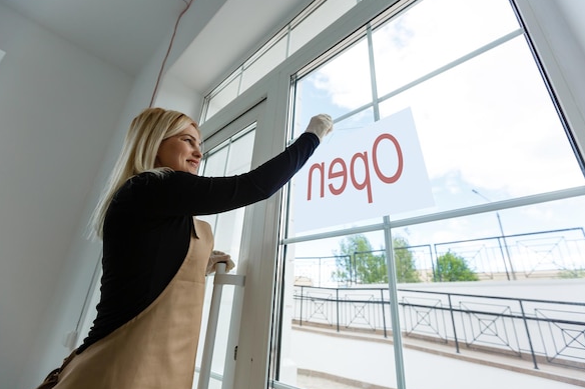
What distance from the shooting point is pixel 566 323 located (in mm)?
426

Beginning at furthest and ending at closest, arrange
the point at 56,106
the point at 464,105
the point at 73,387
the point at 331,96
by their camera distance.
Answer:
the point at 56,106
the point at 331,96
the point at 464,105
the point at 73,387

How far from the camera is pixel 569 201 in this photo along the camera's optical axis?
0.46m

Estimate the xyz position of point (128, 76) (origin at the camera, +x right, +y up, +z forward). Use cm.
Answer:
(-156, 112, 242)

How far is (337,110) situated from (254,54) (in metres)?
0.81

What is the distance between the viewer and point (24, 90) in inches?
72.9

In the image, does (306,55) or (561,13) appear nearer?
(561,13)

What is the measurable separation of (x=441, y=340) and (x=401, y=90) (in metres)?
0.63

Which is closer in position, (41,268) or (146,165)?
(146,165)

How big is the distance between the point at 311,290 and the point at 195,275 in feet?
1.08

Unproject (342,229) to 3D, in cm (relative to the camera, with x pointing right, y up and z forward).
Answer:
(14, -10, 73)

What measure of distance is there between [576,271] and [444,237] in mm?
195

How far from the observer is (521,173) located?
1.67 feet

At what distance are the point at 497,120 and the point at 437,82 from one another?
20 centimetres

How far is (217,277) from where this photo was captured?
81cm

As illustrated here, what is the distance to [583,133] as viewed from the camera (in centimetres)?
45

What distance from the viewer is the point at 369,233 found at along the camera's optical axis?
26.9 inches

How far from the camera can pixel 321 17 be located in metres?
1.18

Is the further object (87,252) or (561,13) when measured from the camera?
(87,252)

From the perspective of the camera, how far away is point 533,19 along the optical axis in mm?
547

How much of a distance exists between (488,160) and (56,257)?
2.51m

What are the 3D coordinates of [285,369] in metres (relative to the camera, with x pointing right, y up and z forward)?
(-0.02, -0.49, 0.72)

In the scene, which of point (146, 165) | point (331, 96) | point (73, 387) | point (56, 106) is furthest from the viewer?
point (56, 106)
